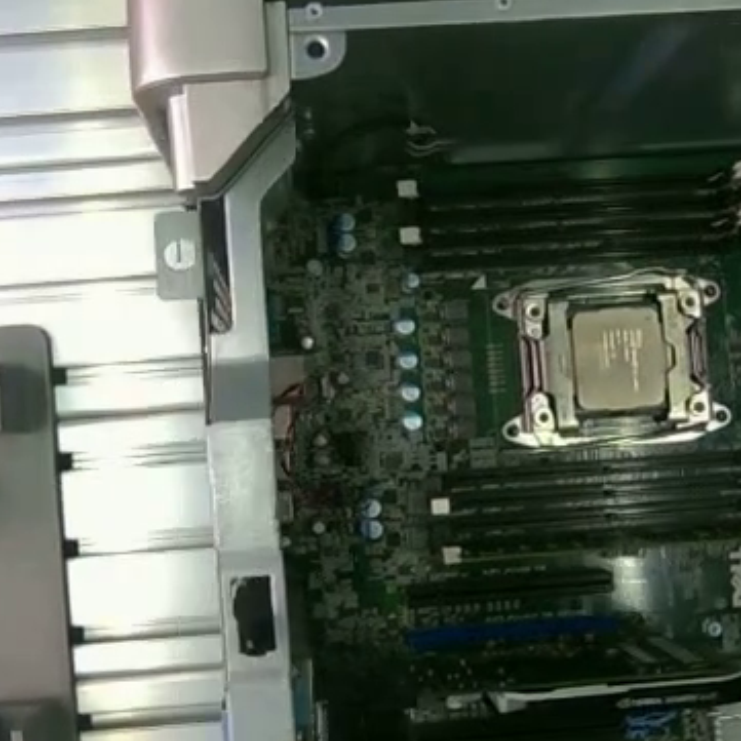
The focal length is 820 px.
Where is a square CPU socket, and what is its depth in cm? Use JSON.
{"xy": [620, 354], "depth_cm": 35.4}
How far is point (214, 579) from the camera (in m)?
0.371
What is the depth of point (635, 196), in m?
0.361
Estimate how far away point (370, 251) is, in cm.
36.0
